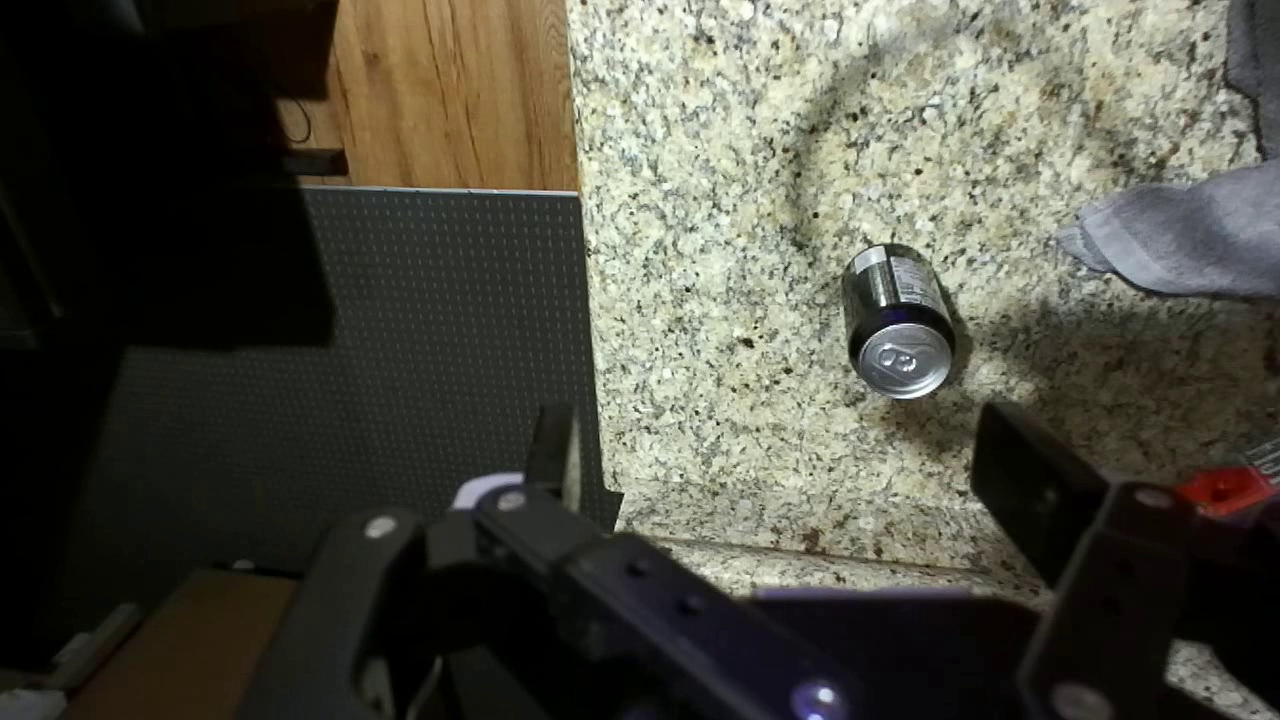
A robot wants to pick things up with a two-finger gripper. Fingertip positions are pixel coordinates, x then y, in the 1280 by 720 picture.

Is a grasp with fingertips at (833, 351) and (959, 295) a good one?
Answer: Yes

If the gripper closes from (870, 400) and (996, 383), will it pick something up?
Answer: No

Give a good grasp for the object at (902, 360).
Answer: [[832, 347], [967, 318]]

